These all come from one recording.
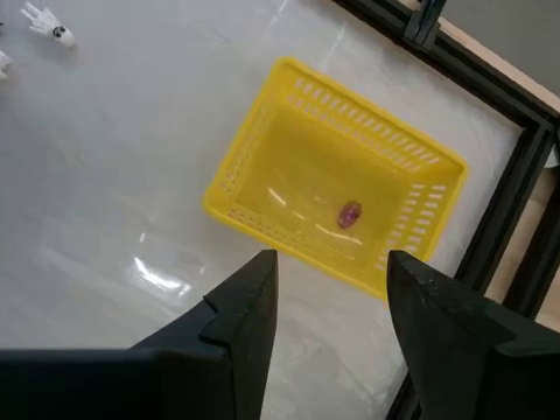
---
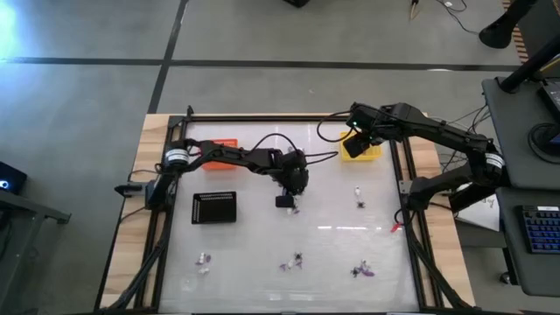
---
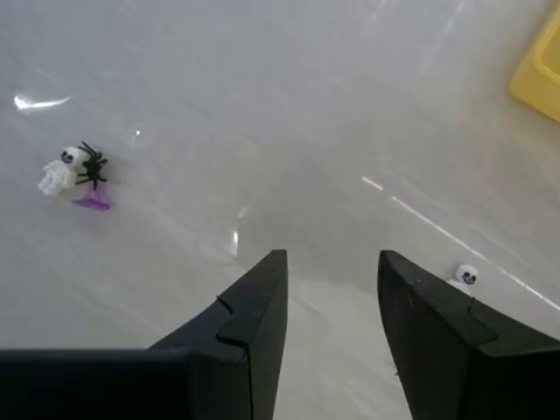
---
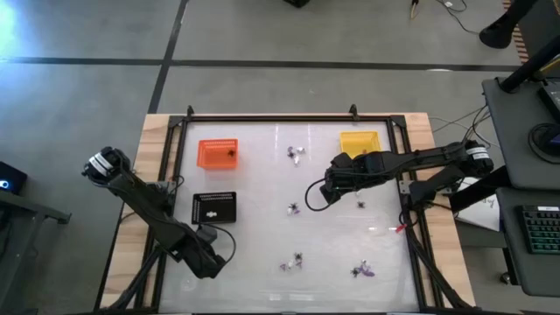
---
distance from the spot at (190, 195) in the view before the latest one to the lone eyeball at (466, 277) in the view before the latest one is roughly 188 mm
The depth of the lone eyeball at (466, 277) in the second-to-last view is 240 mm.
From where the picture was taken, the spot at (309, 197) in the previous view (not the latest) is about 249 mm away.
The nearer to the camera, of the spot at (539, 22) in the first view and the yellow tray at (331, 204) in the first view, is the yellow tray at (331, 204) in the first view.
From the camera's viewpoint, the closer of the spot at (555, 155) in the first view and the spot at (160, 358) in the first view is the spot at (160, 358) in the first view.
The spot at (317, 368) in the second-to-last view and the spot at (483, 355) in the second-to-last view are 211 mm apart.
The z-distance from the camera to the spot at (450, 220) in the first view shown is 320 mm.
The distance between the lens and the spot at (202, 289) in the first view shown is 293 mm.
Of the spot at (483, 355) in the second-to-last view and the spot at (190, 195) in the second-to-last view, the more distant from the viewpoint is the spot at (190, 195) in the second-to-last view.
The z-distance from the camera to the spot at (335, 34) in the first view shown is 307 mm.
